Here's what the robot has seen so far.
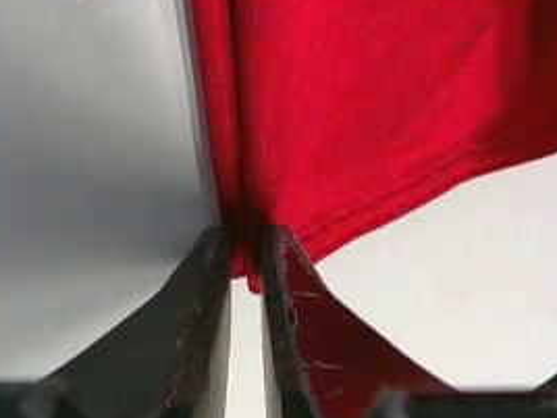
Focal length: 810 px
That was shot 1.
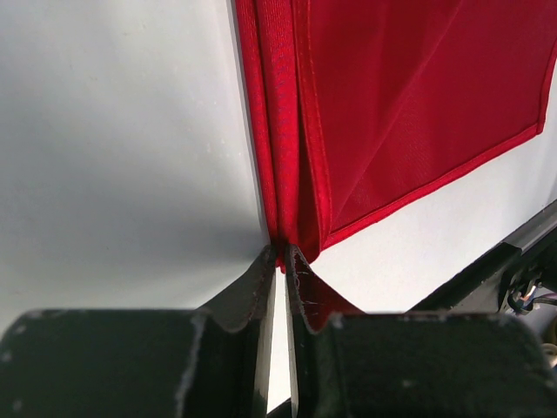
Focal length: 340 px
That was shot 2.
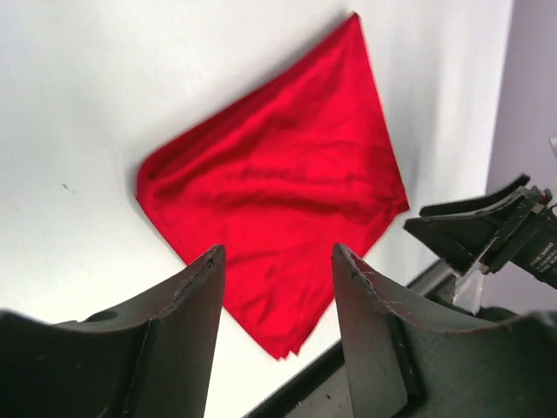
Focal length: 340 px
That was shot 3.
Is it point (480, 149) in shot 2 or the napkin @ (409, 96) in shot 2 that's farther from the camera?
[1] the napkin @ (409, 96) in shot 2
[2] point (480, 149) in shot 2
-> 2
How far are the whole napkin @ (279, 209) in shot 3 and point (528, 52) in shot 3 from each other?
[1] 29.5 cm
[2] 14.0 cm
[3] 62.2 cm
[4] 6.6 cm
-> 3
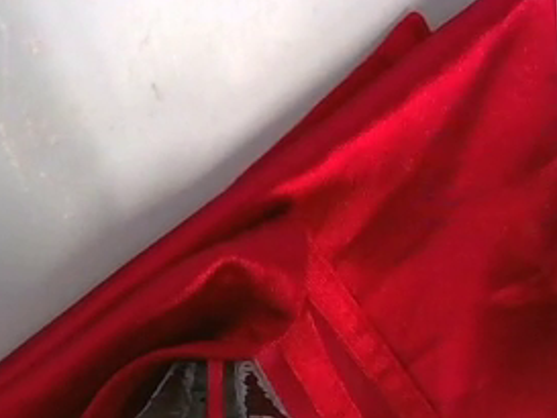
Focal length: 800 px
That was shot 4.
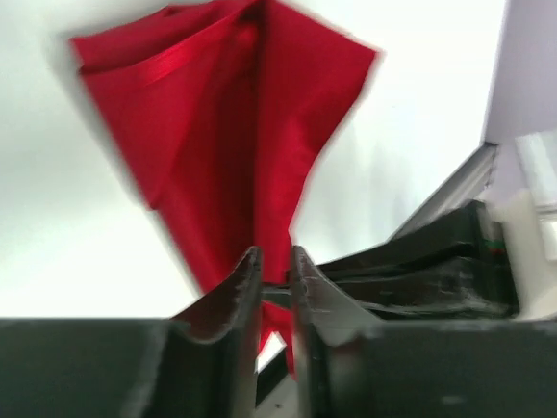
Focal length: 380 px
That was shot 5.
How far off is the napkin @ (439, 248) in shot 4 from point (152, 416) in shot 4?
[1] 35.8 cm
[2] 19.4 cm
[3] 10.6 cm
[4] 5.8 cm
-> 3
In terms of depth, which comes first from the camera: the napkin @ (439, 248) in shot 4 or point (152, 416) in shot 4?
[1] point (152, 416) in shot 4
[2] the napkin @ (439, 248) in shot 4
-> 1
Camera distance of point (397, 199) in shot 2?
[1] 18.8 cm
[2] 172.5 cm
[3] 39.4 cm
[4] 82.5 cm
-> 1
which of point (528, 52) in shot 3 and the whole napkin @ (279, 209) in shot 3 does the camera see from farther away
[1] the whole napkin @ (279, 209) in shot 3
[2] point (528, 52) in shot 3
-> 2
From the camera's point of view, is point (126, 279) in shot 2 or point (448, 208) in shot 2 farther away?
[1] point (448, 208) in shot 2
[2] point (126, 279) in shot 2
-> 1
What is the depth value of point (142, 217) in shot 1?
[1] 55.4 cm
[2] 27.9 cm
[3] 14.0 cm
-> 3
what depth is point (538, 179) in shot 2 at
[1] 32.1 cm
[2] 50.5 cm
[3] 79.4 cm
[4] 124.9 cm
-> 1
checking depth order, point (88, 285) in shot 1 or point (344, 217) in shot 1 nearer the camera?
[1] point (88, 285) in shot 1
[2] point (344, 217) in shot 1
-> 1
